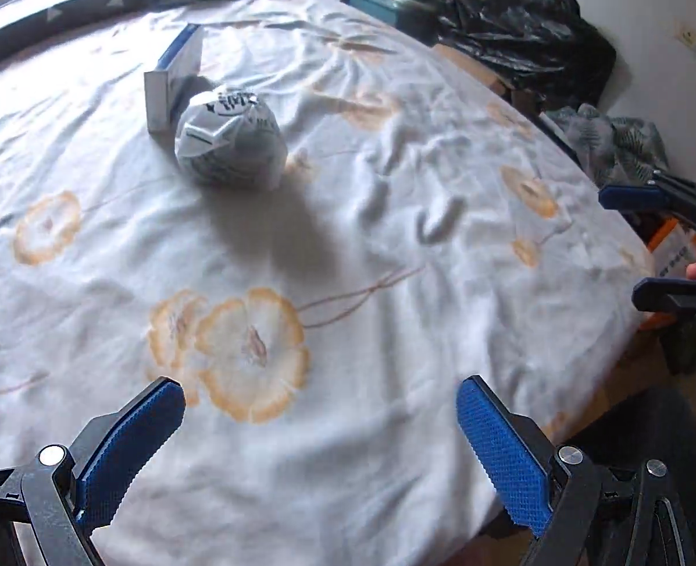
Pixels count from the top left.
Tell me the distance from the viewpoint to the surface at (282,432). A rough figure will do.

approximately 17 centimetres

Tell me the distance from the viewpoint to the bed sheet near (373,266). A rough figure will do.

approximately 24 centimetres

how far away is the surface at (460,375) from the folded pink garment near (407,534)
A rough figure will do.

folded pink garment not found

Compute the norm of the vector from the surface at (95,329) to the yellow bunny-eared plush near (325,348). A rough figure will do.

no yellow bunny-eared plush in this image

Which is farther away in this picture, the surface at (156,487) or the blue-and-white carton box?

the blue-and-white carton box

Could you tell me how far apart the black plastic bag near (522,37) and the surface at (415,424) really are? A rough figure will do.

approximately 133 centimetres

